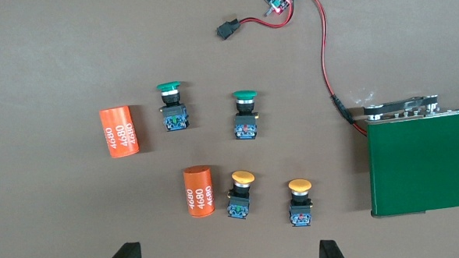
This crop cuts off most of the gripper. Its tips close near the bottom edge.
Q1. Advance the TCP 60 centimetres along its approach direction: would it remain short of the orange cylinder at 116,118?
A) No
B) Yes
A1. A

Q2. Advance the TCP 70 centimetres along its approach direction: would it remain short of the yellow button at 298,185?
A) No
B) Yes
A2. A

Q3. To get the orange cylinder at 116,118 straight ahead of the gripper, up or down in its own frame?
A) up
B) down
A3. A

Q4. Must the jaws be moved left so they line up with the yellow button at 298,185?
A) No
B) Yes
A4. A

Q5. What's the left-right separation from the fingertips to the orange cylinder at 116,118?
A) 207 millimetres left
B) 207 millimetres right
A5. A

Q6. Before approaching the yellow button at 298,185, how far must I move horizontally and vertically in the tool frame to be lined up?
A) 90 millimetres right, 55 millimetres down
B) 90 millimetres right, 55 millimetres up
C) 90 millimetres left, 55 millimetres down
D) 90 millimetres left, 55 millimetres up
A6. A

